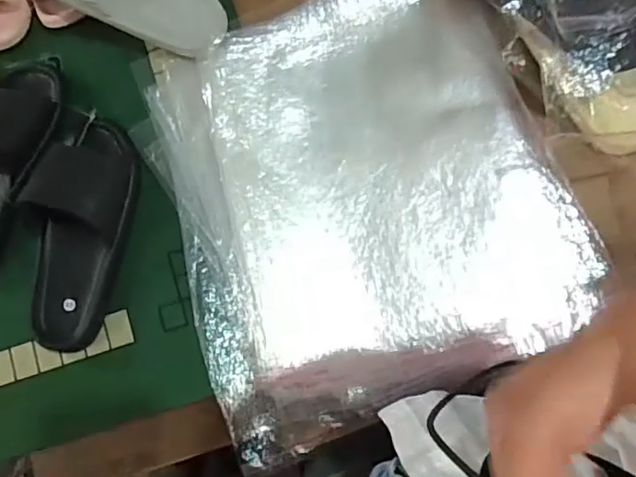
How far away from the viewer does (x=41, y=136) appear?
625mm

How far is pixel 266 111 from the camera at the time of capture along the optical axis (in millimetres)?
606

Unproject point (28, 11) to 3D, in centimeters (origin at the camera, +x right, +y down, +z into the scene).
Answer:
(-36.1, -28.3, 67.5)

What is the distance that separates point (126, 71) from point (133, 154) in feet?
0.35

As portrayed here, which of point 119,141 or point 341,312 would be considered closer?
point 341,312

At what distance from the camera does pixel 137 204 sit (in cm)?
62.9

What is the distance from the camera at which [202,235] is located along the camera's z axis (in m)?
0.62

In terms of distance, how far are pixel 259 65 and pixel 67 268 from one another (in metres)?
0.32

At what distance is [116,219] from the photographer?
622 millimetres

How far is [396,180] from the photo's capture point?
0.59 metres

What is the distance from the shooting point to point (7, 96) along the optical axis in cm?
60.4

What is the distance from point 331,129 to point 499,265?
0.23m

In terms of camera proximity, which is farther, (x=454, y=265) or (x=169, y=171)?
(x=169, y=171)

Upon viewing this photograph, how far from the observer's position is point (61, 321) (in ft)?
1.97

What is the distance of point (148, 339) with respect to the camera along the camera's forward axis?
0.61m

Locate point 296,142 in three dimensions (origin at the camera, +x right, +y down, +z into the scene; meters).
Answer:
(-0.024, -0.105, 0.604)

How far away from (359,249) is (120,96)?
337 mm

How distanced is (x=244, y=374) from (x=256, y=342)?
0.142 feet

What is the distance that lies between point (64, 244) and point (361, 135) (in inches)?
14.04

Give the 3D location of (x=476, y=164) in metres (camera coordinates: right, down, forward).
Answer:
(0.165, -0.077, 0.584)

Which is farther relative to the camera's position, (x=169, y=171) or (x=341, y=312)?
(x=169, y=171)
